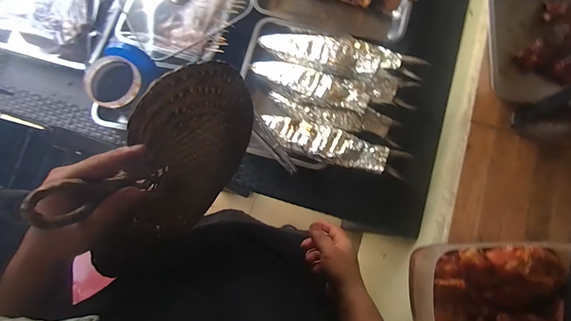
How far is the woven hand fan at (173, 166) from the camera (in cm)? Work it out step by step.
Endpoints: (41, 228), (226, 63)
Actual size ~ 35.8 cm
Apparent size = sqrt((226 - 41)**2 + (228 - 63)**2) = 248 px
Focal length ~ 310 px
Depth = focal length * actual size / apparent size = 310 * 35.8 / 248 = 44.8 cm
